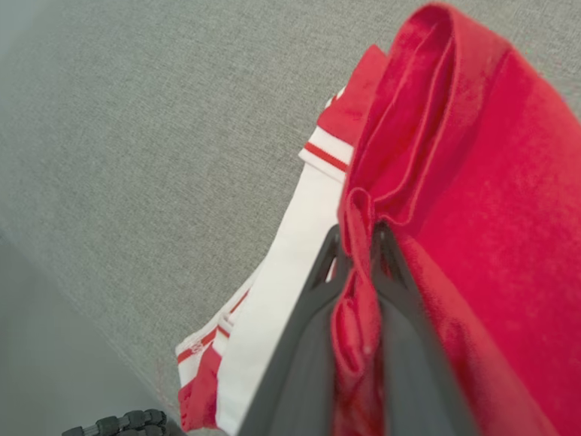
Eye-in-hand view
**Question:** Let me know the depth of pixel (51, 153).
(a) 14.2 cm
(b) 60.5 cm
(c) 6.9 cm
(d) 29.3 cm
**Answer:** (d)

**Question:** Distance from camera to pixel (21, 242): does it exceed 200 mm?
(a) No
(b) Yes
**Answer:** (b)

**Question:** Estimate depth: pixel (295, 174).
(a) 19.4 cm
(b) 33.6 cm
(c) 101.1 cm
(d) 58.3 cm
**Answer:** (a)

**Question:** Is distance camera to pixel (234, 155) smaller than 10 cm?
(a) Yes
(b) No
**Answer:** (b)

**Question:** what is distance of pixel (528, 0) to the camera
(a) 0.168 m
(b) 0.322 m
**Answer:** (a)

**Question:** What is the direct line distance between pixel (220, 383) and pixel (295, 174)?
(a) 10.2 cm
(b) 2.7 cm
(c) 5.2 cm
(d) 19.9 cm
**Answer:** (a)

